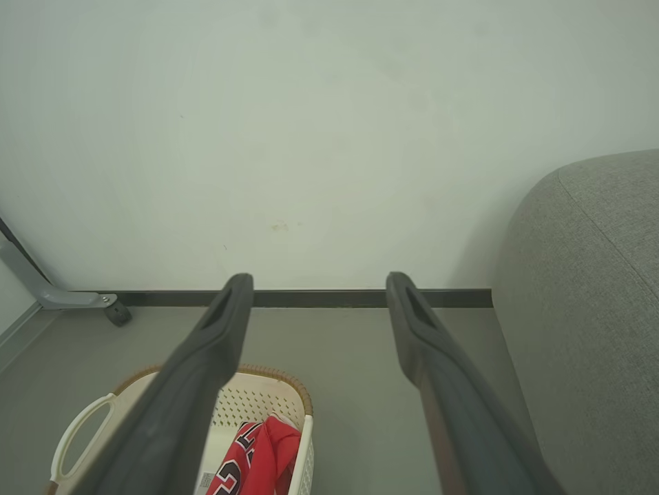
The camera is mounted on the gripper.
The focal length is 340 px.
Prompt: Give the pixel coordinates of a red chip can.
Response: Can't see any red chip can.

Prompt: Is it the case that the garment is closer to the camera than the spot at pixel (x=149, y=89)? Answer yes or no.
Response: Yes.

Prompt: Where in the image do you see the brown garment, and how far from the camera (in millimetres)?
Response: Brown garment not found.

Prompt: Can you see the seat? Answer yes or no.
Response: Yes.

